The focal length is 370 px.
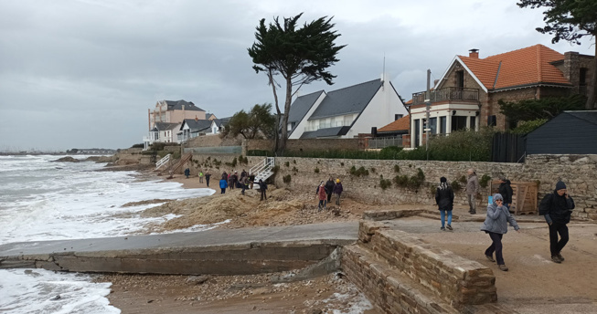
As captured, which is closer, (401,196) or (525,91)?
(401,196)

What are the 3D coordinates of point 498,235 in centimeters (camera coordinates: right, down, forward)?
(320, 127, 589)

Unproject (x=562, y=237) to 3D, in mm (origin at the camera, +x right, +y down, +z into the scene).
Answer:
(4316, 1322, 6020)

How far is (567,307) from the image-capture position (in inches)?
177

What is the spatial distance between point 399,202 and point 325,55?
48.2 ft

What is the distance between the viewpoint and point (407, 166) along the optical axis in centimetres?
1599

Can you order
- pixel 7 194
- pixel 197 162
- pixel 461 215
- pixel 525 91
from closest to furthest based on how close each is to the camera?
pixel 461 215
pixel 525 91
pixel 7 194
pixel 197 162

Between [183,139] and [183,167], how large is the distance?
3061 centimetres

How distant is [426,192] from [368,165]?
3.63 m

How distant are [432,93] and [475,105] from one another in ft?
8.09

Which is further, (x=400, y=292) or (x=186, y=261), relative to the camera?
(x=186, y=261)

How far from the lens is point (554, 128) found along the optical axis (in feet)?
36.6

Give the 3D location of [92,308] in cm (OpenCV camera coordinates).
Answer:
(-435, 322, 779)

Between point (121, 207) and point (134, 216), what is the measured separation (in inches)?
130

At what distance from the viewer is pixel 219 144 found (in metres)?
42.5

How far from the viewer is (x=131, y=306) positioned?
7.85 m

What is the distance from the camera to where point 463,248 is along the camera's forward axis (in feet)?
23.4

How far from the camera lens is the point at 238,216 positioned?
51.8ft

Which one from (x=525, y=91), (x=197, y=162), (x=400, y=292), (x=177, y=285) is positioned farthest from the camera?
(x=197, y=162)

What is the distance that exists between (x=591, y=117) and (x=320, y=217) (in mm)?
9364

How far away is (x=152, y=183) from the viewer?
108 feet

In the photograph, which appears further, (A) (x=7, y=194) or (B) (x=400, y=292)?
(A) (x=7, y=194)

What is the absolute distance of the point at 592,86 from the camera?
1634 cm
